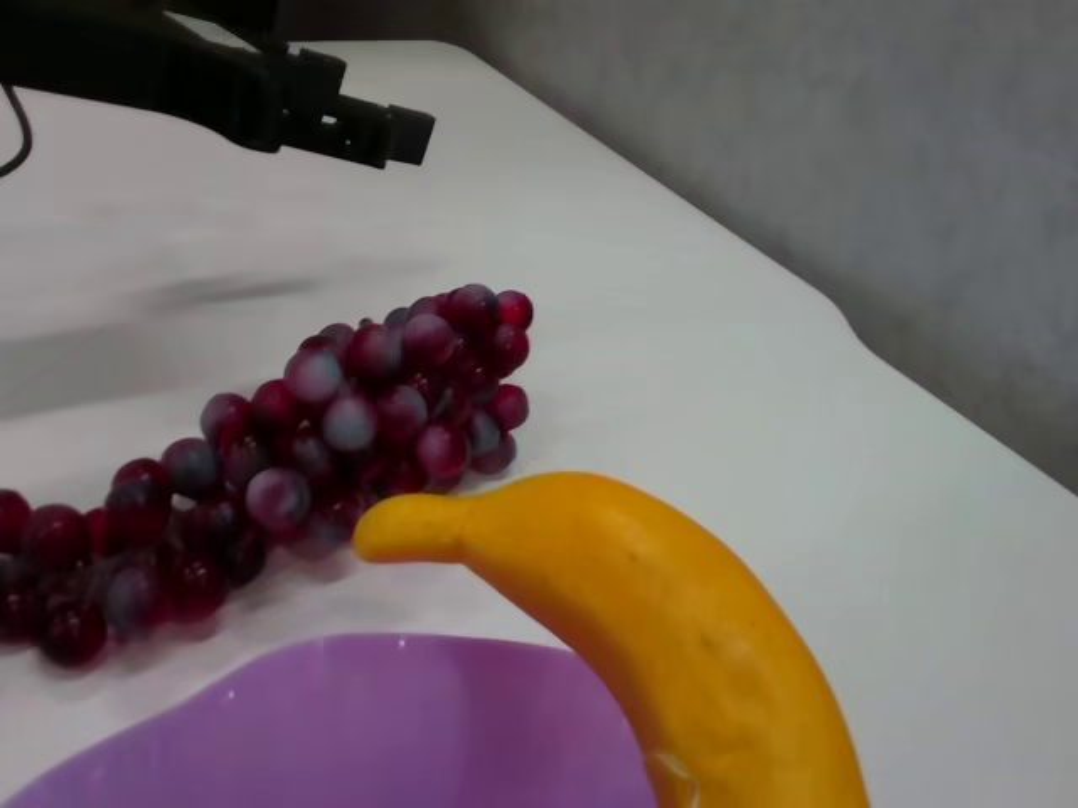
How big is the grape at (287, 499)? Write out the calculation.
Actual size ≈ 1.9 cm
Edges: (246, 499), (310, 499)
Apparent size = 310 - 246 = 64 px
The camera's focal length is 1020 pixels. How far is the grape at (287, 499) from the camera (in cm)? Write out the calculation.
Distance = focal length × actual size / apparent size = 1020 × 1.9 / 64 = 30.3 cm
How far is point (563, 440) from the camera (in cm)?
43.9
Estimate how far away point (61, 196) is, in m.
0.504
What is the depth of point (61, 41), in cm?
29.7
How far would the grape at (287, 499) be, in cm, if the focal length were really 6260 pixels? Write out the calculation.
Distance = focal length × actual size / apparent size = 6260 × 1.9 / 64 = 185.8 cm
